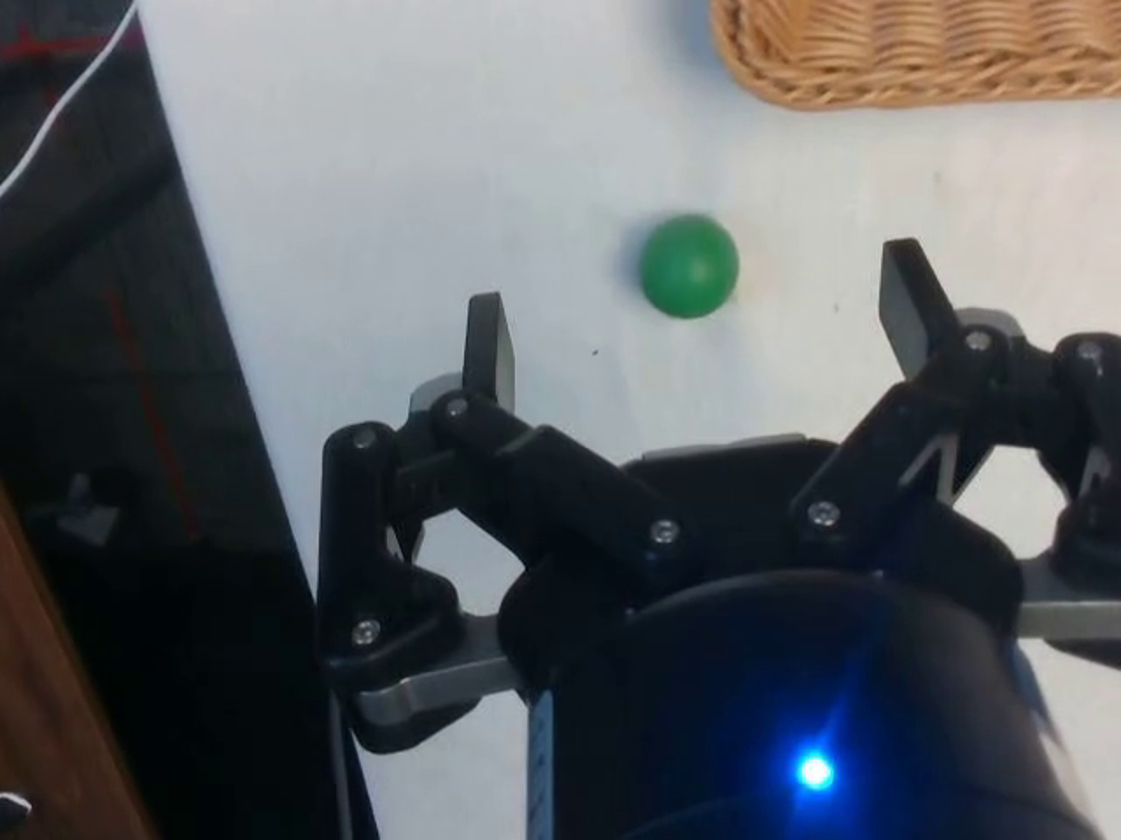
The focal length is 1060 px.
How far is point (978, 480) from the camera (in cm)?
51.7
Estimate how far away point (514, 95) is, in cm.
44.3
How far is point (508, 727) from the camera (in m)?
0.664
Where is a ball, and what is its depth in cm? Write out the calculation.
Position in the image: (687, 266)
Endpoints: (689, 214), (689, 319)
Span in pixels = 319 − 214 = 105 px
Physical span ≈ 4.3 cm
Distance from the camera = focal length × physical span / span in pixels = 1060 × 4.3 / 105 = 43.4 cm
